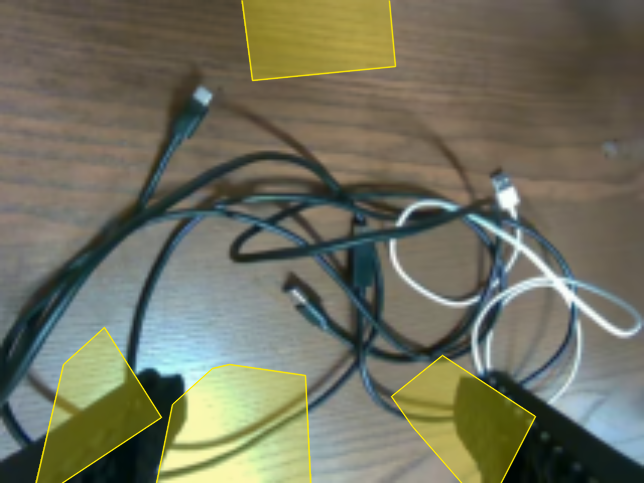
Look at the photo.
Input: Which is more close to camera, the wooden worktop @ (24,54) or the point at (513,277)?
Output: It looks like the wooden worktop @ (24,54) is nearer.
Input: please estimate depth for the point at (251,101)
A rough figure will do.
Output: About 10 inches from the camera.
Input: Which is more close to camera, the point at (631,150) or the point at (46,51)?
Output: Looks like the point at (46,51).
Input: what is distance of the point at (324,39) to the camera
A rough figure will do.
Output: The point at (324,39) sits about 11 inches away.
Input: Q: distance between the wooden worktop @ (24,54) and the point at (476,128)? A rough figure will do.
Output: Roughly 11 inches in a straight line.
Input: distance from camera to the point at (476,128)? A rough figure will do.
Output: That's 12 inches.
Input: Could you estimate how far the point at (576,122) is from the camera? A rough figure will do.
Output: Roughly 14 inches.
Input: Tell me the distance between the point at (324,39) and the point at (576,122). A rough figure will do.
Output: It comes to 9 inches.
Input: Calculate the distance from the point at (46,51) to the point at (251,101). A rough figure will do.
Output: About 4 inches apart.
